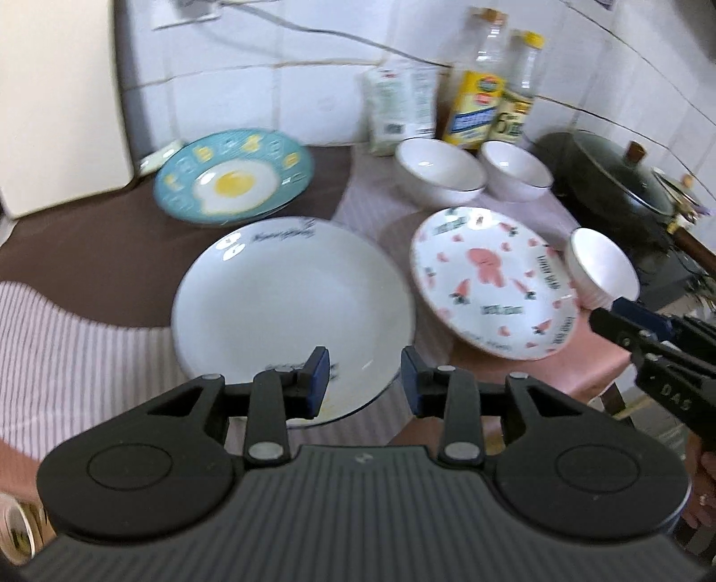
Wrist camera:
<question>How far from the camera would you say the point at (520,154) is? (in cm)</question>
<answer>About 48.2 cm.</answer>
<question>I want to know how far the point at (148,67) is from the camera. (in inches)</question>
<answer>About 12.3 in.</answer>
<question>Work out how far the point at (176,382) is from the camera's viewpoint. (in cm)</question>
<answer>About 25.9 cm.</answer>
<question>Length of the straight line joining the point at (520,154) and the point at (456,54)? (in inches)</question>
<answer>About 7.5 in.</answer>
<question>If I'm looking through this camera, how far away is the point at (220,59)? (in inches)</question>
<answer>About 13.6 in.</answer>
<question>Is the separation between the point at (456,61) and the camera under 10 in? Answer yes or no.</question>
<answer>No.</answer>
